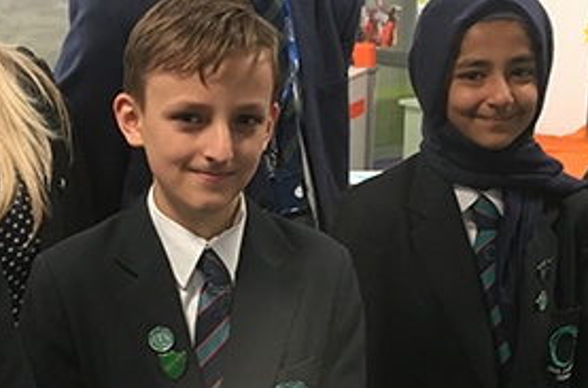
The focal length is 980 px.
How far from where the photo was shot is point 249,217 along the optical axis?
1.40m

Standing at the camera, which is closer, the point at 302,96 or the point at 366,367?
the point at 366,367

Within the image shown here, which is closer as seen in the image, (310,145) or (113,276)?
(113,276)

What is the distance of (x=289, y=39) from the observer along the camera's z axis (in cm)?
179

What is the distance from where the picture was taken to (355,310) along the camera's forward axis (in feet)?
4.59

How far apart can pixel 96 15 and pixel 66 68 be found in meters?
0.11

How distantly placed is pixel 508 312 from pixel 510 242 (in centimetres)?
11

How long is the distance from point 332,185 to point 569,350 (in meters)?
0.53

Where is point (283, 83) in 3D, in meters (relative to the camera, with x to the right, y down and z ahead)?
(-0.02, -0.19, 1.65)

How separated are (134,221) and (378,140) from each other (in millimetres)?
4583

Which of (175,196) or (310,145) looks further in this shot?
(310,145)

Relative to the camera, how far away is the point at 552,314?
156 centimetres

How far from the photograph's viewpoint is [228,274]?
1.35m

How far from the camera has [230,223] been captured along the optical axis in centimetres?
138

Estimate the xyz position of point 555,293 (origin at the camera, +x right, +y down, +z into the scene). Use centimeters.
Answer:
(40, 16, 158)

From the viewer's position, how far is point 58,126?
5.06 ft

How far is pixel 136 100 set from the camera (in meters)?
1.41

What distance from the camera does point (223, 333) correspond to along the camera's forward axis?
1327 mm

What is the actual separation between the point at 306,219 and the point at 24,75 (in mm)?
579

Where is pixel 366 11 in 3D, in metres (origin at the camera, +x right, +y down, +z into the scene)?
(0.41, -1.05, 5.65)

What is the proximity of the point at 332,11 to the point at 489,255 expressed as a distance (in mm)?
637
